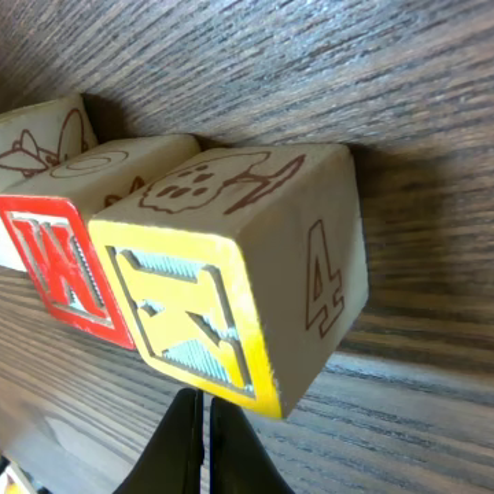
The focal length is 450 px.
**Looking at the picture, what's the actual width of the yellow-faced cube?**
~0.040 m

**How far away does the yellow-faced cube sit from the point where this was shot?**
~0.049 m

